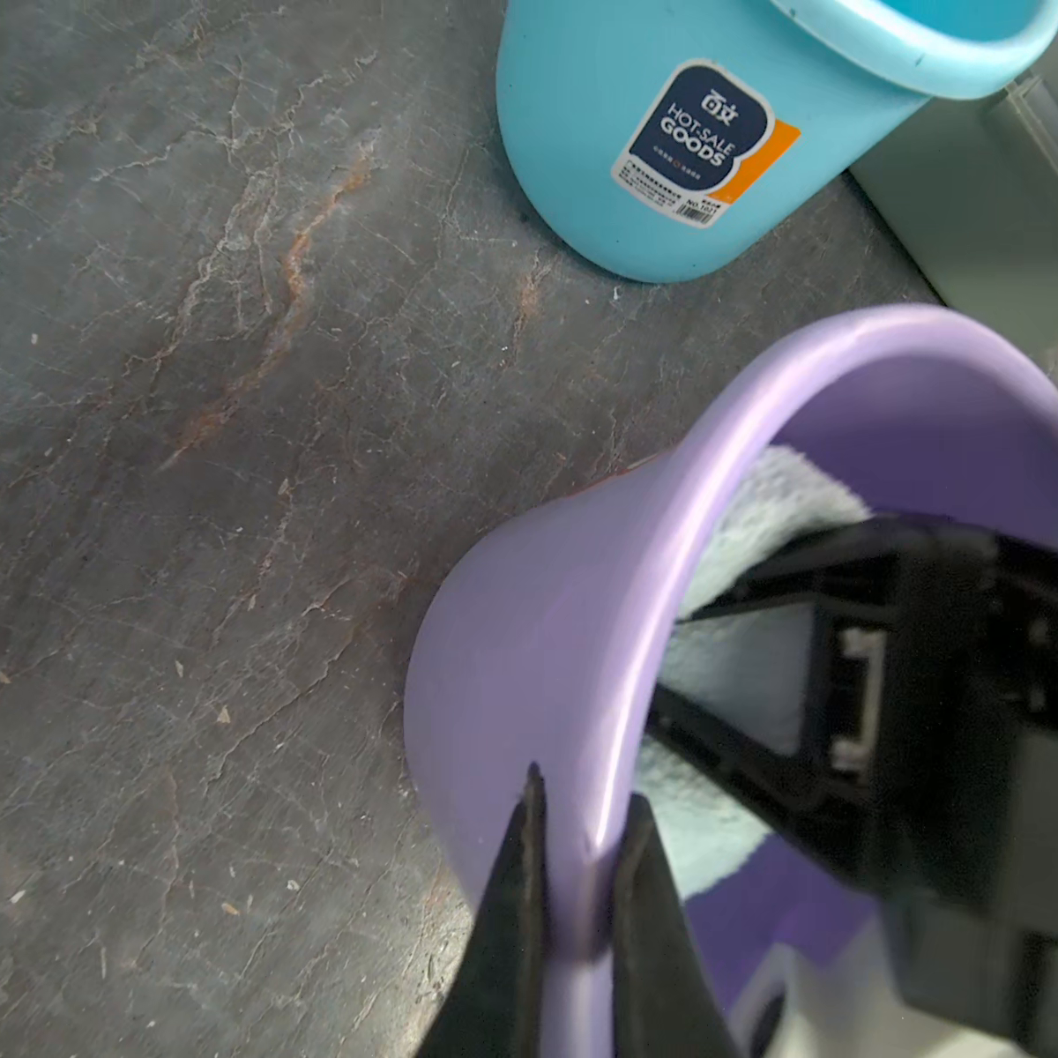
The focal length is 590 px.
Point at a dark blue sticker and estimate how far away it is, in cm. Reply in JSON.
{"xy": [704, 126], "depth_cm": 22.7}
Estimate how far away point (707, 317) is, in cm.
36.4
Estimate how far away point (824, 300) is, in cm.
40.6
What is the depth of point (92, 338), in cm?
24.0
